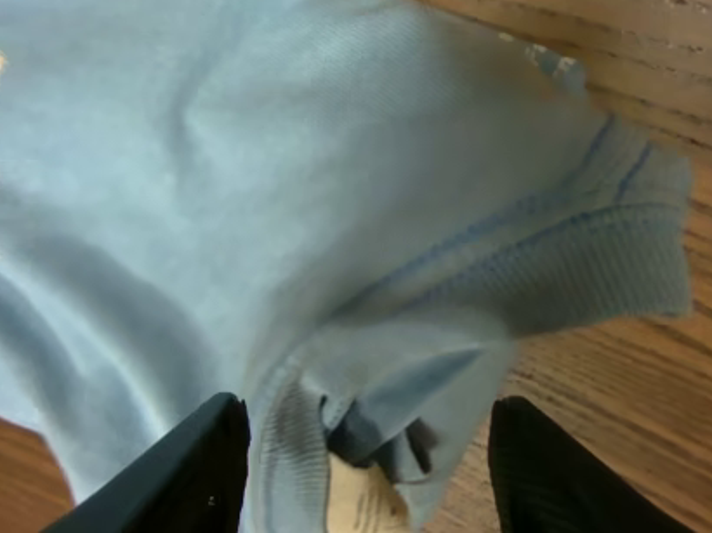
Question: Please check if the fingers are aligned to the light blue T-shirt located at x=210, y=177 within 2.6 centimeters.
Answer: No

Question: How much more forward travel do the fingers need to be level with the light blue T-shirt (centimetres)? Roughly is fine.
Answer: 8

